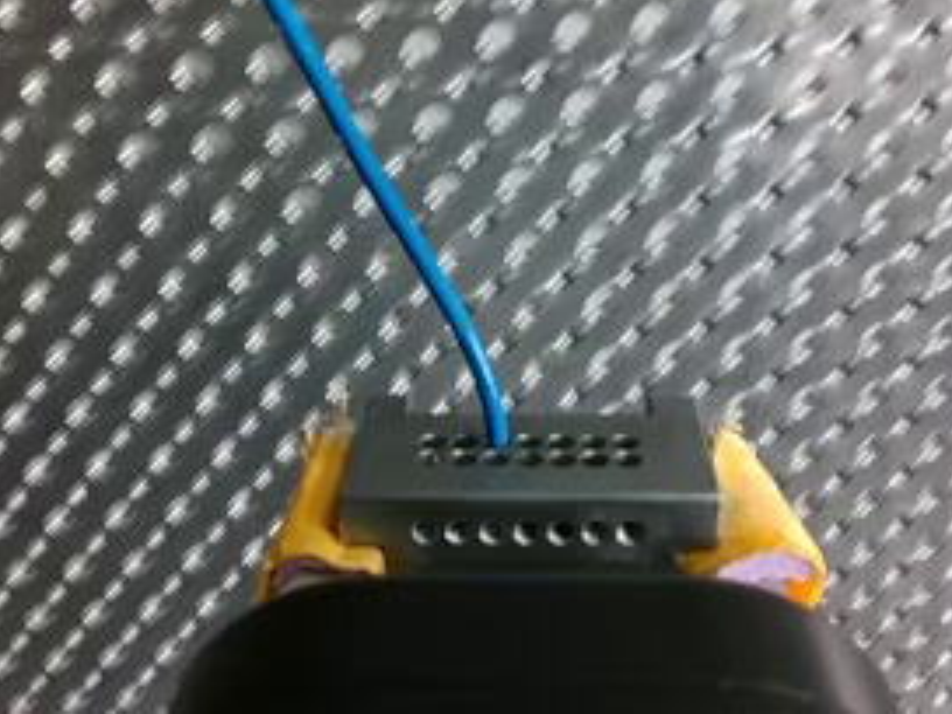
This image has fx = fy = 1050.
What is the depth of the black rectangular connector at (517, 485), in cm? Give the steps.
True span ≈ 4.1 cm
Edge pixels: (340, 488), (715, 483)
Span in the image = √((715 - 340)² + (488 - 483)²) = 375 px
Depth = focal length × true span / span in the image = 1050 × 4.1 / 375 = 11.5 cm
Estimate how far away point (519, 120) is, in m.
0.282
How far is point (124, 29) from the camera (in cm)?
27.0
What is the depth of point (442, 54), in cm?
27.3
